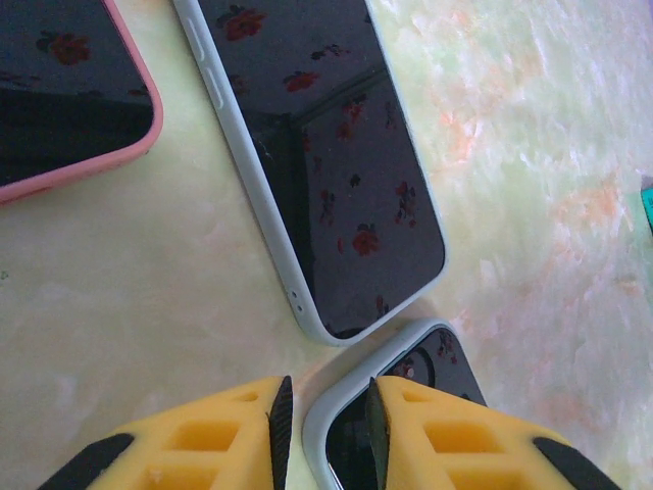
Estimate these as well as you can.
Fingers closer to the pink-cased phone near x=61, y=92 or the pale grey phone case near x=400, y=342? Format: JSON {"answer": "pale grey phone case"}
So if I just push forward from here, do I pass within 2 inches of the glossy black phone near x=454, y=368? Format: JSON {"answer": false}
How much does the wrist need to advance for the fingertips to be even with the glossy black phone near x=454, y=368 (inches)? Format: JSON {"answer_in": 1.7}
